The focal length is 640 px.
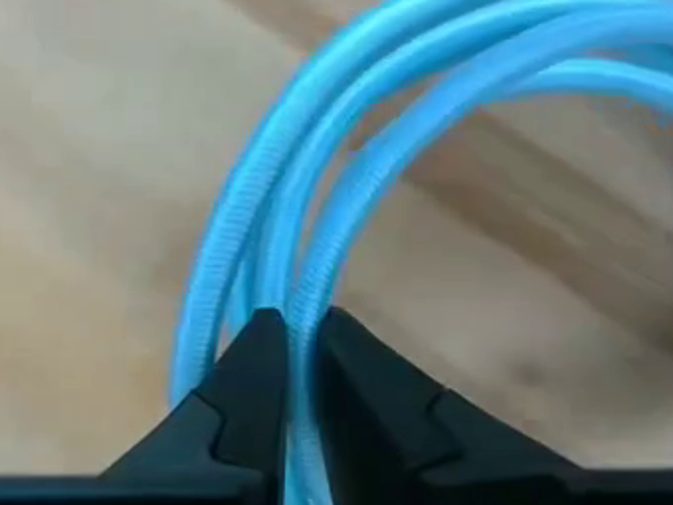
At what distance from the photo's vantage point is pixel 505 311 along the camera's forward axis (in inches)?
6.47

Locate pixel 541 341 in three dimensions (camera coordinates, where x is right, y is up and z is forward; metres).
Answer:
(0.049, -0.022, 0.165)

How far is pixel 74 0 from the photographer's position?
0.16m

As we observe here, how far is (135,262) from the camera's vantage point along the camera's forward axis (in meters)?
0.17

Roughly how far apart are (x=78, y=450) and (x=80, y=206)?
2.92 inches

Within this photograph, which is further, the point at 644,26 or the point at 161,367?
the point at 161,367

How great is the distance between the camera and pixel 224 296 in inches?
4.34

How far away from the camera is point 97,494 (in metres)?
0.03

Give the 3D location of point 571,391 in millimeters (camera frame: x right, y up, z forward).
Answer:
(56, -34, 167)

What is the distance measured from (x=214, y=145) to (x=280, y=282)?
0.211ft

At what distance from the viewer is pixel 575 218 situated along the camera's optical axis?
0.519 feet

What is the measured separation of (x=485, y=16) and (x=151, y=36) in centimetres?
8.8

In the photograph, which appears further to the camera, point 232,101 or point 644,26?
point 232,101

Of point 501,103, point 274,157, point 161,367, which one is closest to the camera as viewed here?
point 274,157

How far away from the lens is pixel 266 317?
0.333 feet

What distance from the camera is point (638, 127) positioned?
6.01 inches

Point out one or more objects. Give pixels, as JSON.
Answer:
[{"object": "blue cable", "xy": [551, 197]}]

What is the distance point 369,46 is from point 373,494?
0.232 feet
